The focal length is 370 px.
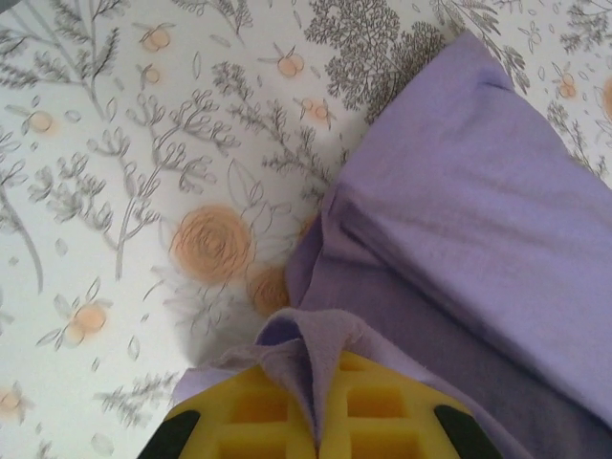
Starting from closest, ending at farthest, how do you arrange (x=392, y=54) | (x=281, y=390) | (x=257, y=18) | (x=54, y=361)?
(x=281, y=390), (x=54, y=361), (x=257, y=18), (x=392, y=54)

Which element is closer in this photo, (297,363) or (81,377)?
(297,363)

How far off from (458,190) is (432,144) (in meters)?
0.030

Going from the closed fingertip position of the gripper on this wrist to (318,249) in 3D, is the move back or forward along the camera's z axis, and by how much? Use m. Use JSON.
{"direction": "forward", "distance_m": 0.105}

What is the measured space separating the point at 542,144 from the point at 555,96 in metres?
0.049

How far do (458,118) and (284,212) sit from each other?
0.384 ft

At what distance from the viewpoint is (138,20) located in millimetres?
184

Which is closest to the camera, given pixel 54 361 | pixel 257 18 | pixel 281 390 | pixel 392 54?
pixel 281 390

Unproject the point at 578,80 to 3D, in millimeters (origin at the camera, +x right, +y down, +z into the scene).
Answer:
(188, -104, 257)

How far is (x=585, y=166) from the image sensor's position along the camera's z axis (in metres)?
0.255

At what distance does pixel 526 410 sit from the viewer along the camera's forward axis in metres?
0.218

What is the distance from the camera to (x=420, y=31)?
8.90 inches

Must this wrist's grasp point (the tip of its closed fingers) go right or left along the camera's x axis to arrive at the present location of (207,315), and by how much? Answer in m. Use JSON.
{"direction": "left", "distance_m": 0.053}

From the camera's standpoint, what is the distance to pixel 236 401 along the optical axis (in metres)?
0.070

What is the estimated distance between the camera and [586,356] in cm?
22.6

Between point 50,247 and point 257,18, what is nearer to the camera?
point 50,247

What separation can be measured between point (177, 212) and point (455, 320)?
0.164m

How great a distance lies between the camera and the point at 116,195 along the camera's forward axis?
0.178 m

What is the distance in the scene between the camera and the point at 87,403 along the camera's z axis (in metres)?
0.170

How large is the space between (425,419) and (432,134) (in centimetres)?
18.2

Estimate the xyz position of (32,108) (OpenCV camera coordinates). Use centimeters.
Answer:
(-12.8, -5.6, 17.0)

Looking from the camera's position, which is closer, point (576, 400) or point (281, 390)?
point (281, 390)

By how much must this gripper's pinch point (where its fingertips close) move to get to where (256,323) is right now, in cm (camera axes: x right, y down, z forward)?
(-2.9, 1.4, 9.8)

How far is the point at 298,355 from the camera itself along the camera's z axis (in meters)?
0.086

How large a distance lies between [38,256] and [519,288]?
9.98 inches

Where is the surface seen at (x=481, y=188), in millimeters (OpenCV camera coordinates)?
(101, -24, 218)

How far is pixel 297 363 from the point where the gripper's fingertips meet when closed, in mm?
14
